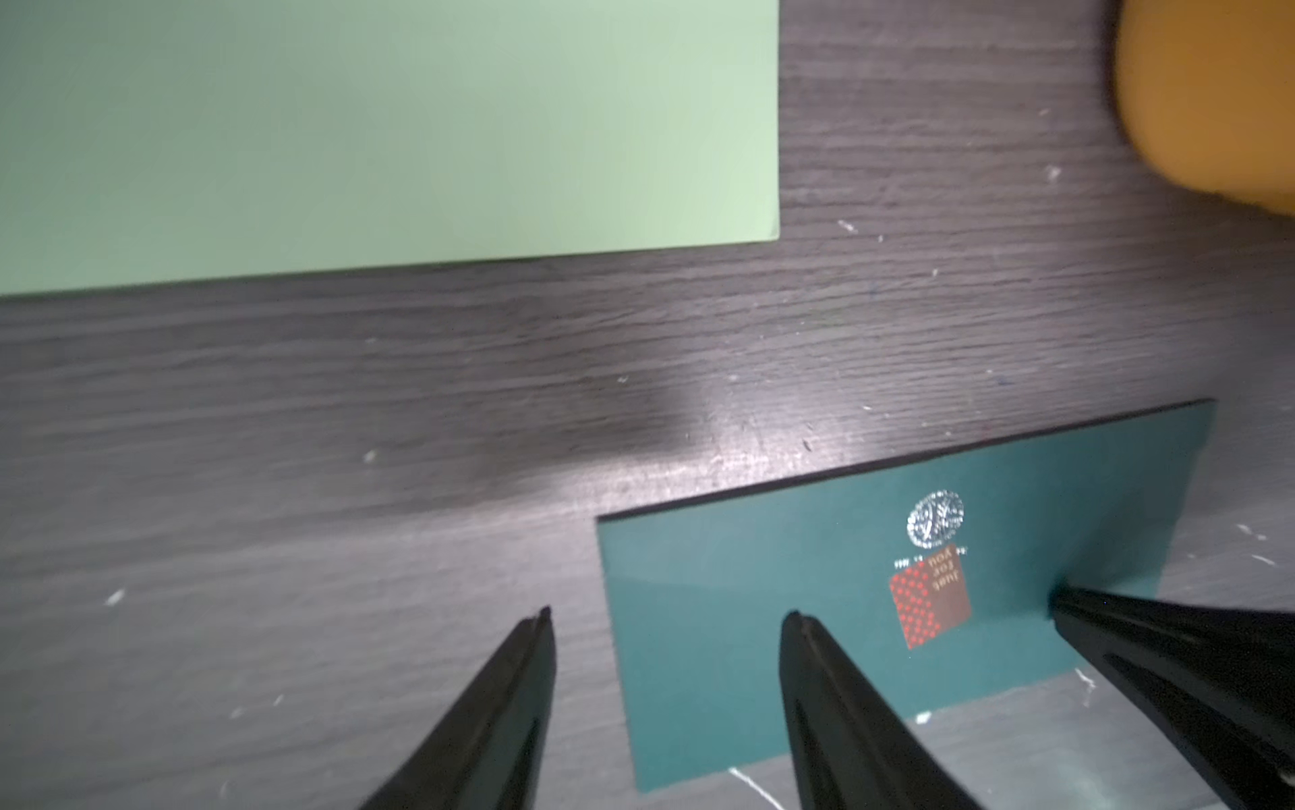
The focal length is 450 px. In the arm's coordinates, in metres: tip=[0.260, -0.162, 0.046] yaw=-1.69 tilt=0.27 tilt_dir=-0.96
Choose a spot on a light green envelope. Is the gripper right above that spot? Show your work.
Light green envelope: at (222, 139)
Going straight down, the gripper lands at: (630, 541)
Error right in the image ≈ -0.077 m
Error up in the image ≈ 0.095 m
Image right, in the arm's axes = (cos(yaw), sin(yaw)) = (cos(-1.69), sin(-1.69)) = (-0.119, -0.993)
Image up, in the arm's axes = (-sin(yaw), cos(yaw)) = (0.993, -0.119)
Move = error right × image right + error up × image up = -0.077 × (-0.119, -0.993) + 0.095 × (0.993, -0.119) = (0.103, 0.065) m
Goal = tip + move = (0.260, -0.162) + (0.103, 0.065) = (0.363, -0.097) m
Length of the move = √(0.103² + 0.065²) = 0.122 m
Lined up (within 0.02 m)? 0.122 ≥ 0.02, so no
